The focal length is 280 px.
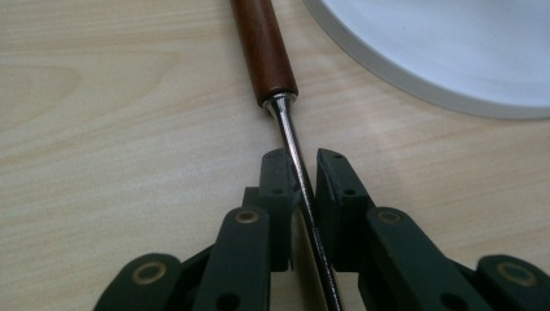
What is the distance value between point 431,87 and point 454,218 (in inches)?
2.23

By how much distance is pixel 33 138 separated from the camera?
11.9 cm

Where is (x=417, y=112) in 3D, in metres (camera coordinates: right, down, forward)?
(0.065, -0.020, 0.127)

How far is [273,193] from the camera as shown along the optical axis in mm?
75

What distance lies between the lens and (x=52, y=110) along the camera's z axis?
4.81 inches

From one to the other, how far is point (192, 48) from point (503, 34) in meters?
0.144

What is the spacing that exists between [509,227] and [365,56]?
3.73 inches

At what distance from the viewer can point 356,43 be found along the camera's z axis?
0.126 meters

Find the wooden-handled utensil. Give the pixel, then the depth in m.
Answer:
(262, 49), 0.110 m

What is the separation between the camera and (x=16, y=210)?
4.38 inches

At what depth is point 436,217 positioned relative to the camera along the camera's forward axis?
116 millimetres

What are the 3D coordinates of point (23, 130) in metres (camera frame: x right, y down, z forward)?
(-0.108, -0.011, 0.119)

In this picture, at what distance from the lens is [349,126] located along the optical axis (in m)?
0.125

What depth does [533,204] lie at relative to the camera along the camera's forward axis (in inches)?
4.67
